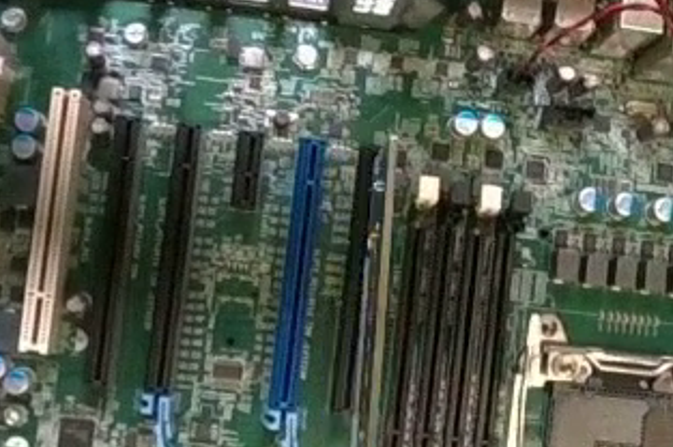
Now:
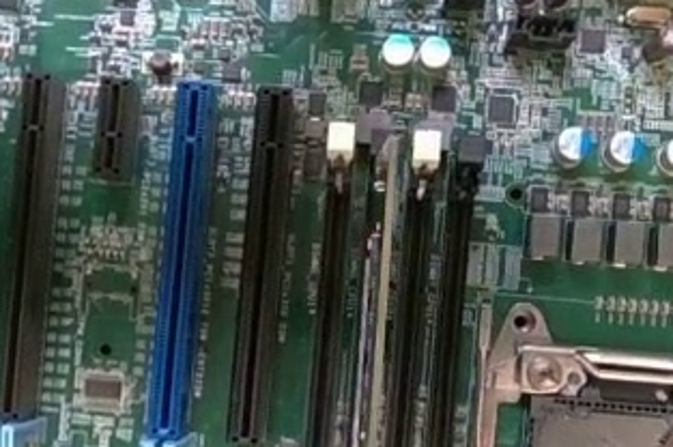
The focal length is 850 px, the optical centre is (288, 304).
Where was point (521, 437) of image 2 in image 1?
[544, 413]
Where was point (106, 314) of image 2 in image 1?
[232, 313]
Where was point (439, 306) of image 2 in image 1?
[488, 314]
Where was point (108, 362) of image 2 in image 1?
[232, 350]
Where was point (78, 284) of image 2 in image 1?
[210, 289]
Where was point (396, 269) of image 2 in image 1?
[455, 286]
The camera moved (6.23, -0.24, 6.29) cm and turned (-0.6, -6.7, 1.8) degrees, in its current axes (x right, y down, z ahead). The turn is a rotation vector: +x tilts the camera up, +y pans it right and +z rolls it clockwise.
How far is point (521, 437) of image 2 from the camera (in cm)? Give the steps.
In image 1: (544, 413)
Lens distortion: small
Without the rotation = (544, 413) rotated by (0.6, 6.7, -1.8) degrees = (660, 399)
Shift in x = 660 − 521 = 139 px
Pixels from centre = 660 − 288 = 372 px
Depth = (focal length × move right − pixels from centre × move ahead) ÷ shift = (850 × 6.23 − 372 × 6.29) ÷ 139 = (5295.5 − 2339.88) ÷ 139 = 2955.62 ÷ 139 = 21.3 cm
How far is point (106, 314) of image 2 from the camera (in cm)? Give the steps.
In image 1: (232, 313)
Lens distortion: small
Without the rotation = (232, 313) rotated by (0.6, 6.7, -1.8) degrees = (332, 304)
Shift in x = 332 − 106 = 226 px
Pixels from centre = 332 − 288 = 44 px
Depth = (focal length × move right − pixels from centre × move ahead) ÷ shift = (850 × 6.23 − 44 × 6.29) ÷ 226 = (5295.5 − 276.76) ÷ 226 = 5018.74 ÷ 226 = 22.2 cm
